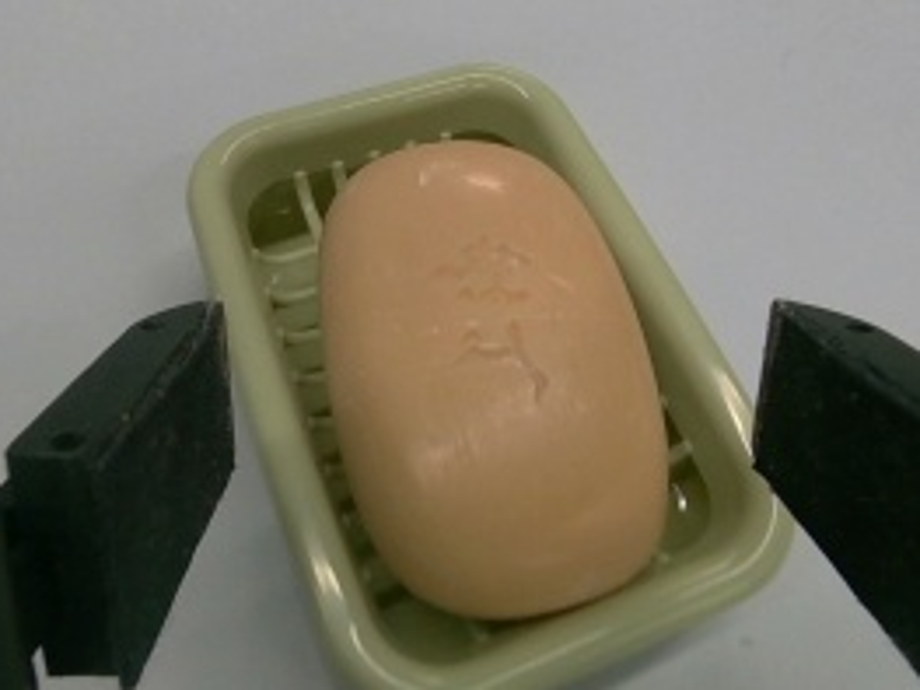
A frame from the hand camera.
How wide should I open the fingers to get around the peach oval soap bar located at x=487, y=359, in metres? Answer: 0.055 metres
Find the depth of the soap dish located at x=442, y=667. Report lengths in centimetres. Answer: 11.5 centimetres
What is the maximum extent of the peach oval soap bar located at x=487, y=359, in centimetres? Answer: 8.6 centimetres
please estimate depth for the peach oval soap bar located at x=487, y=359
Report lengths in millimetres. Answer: 123 millimetres
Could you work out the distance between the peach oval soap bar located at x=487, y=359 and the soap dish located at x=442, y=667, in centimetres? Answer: 4.8 centimetres
